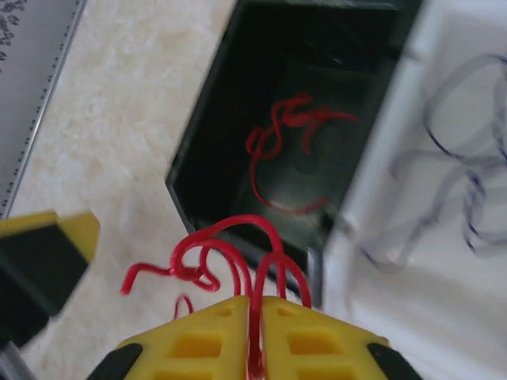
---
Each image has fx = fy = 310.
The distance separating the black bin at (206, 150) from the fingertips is 15.2 centimetres.
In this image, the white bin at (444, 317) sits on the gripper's right.
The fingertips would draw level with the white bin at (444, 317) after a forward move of 6.6 centimetres.
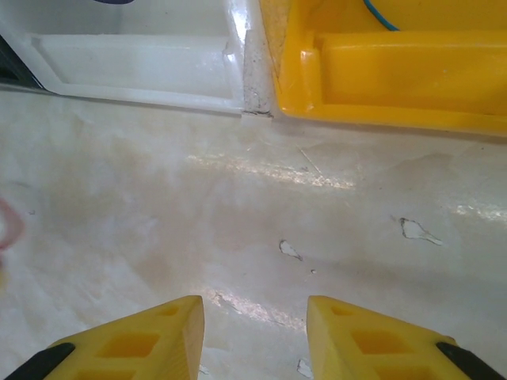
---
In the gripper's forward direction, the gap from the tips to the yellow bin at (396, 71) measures 1.8 centimetres.
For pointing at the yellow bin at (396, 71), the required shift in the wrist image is up.
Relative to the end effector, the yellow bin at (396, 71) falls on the right.
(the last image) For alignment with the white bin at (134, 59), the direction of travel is left.
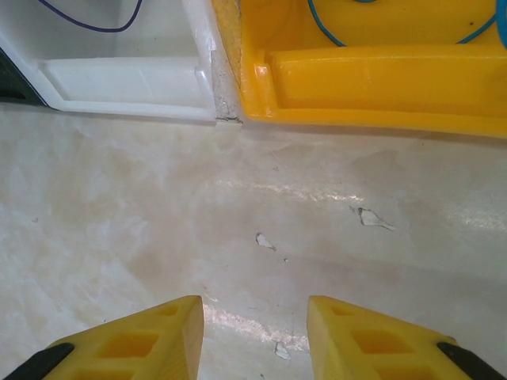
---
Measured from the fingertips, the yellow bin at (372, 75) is 8.0 centimetres away.
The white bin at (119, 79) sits 11.6 centimetres from the gripper's fingertips.
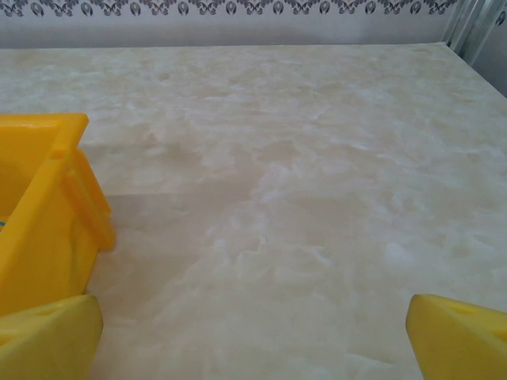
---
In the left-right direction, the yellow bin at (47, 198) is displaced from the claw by 8.6 centimetres to the left.
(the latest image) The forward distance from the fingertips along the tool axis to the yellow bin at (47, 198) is 4.7 centimetres.
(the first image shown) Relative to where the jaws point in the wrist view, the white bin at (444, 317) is 7.7 centimetres down.
